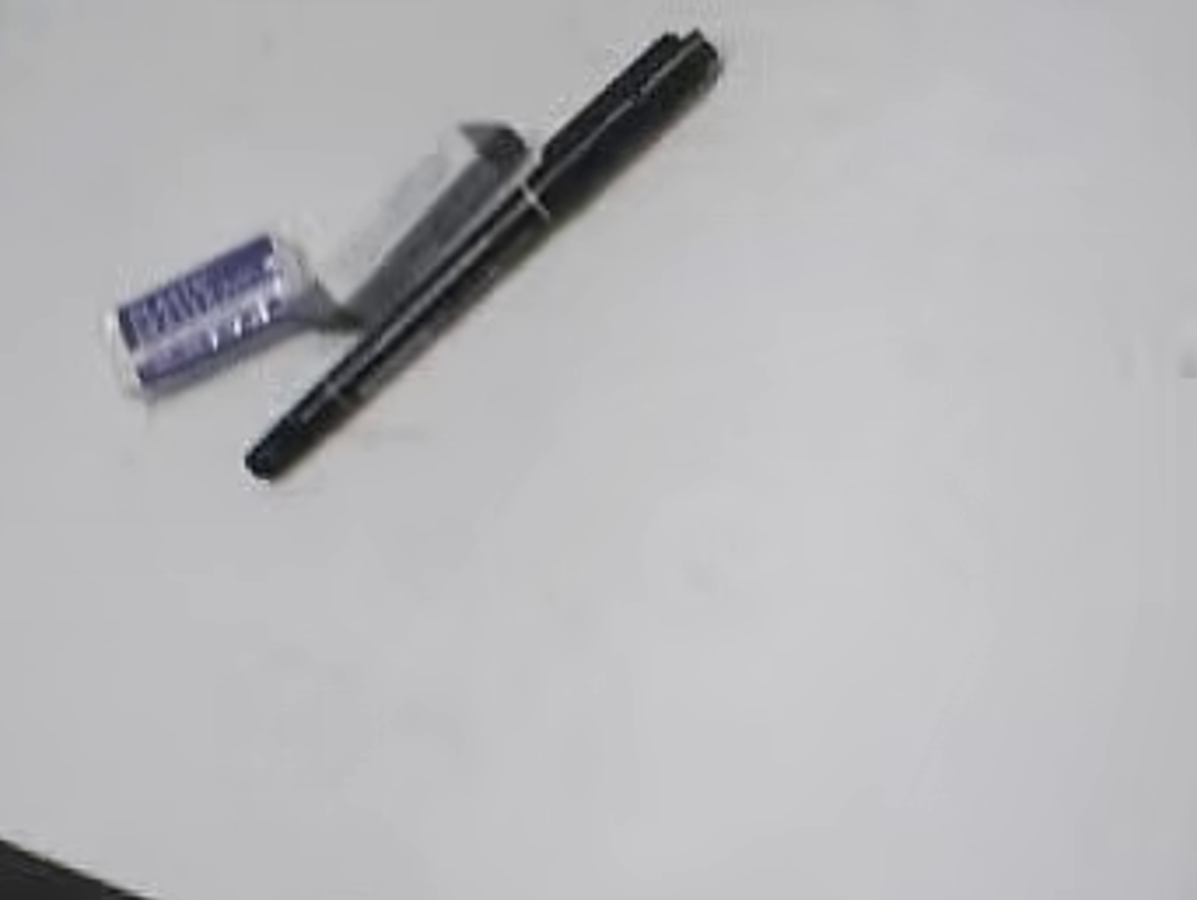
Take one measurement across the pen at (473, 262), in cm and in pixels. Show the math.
True span ≈ 13.7 cm
Edges: (252, 473), (706, 41)
Span in pixels = √((706 − 252)² + (473 − 41)²) = 627 px
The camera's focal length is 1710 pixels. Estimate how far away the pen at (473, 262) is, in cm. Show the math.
Depth = focal length × true span / span in pixels = 1710 × 13.7 / 627 = 37.4 cm
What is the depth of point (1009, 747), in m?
0.347
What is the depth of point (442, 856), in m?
0.385
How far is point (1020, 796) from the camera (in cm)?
34.6
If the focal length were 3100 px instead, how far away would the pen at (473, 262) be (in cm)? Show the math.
Depth = focal length × true span / span in pixels = 3100 × 13.7 / 627 = 67.7 cm
